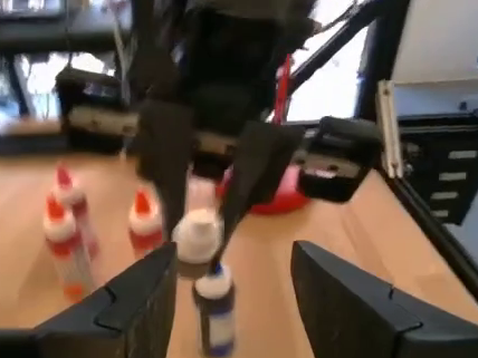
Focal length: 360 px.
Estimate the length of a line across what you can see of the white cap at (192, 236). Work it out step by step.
Actual size ~ 2.0 cm
Edge pixels: (172, 236), (221, 236)
Size in pixels = 221 - 172 = 49 px
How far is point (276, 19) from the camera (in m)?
0.17
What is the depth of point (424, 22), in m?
2.58
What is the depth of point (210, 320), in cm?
28.2
